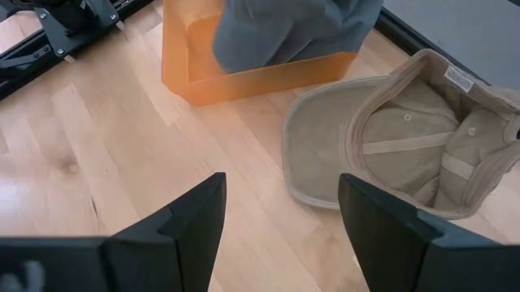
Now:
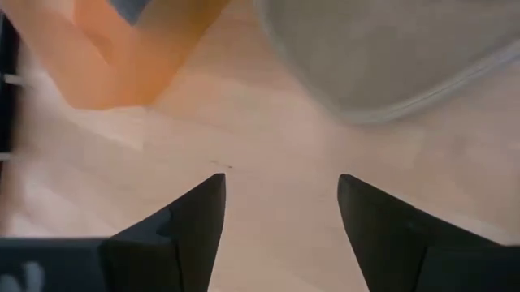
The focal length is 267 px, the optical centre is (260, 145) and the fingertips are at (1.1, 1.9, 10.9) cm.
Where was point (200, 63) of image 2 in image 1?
[239, 107]
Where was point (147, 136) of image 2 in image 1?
[177, 121]
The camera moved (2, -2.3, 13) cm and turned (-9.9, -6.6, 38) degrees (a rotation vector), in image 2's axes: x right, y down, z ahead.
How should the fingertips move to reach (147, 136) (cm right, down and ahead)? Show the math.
Same point in image 1: (177, 121)
Lens distortion: small
Corrected for the turn = (177, 121) rotated by (9.9, 6.6, -38) degrees = (195, 124)
Shift in x = 195 − 147 = 48 px
Pixels from centre = 195 − 260 = -65 px
Depth = (focal length × move right − pixels from centre × move ahead) / shift = (267 × 2 − (-65) × 13) / 48 = (534 − (-845)) / 48 = 1379 / 48 = 28.7 cm
Right of the camera = (x − centre x) × depth / focal length = (147 − 260) × 28.7 / 267 = -12.1 cm
Down from the camera = (y − centre y) × depth / focal length = (136 − 145) × 28.7 / 267 = -1.0 cm
Offset = (right, down, depth) − fingertips = (-12.1, -1.0, 28.7) − (1.1, 1.9, 10.9) = (-13.2, -2.9, 17.8) cm
If I closed now, would that point be between the fingertips? no
